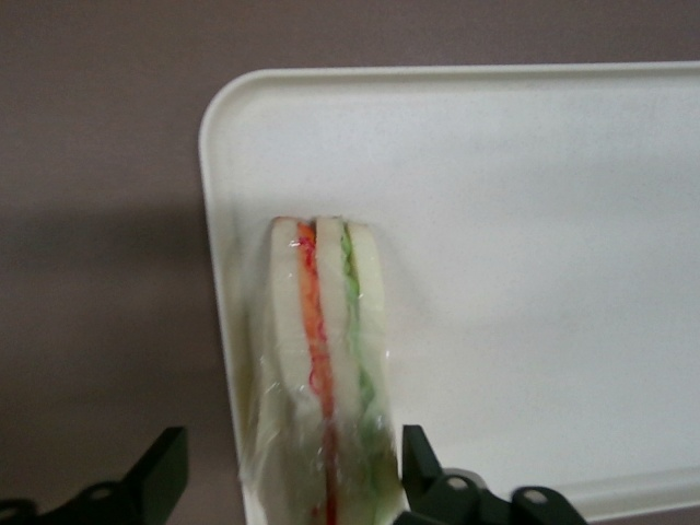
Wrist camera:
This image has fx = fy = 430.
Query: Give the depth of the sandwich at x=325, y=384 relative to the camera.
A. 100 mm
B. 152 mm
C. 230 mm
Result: B.
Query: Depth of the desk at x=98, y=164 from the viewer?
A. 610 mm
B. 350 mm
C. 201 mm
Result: C.
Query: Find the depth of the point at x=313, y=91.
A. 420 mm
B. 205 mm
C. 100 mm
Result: B.
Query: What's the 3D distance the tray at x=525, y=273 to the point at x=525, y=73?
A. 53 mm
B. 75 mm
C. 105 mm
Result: C.
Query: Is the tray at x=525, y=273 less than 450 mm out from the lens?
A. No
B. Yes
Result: B.
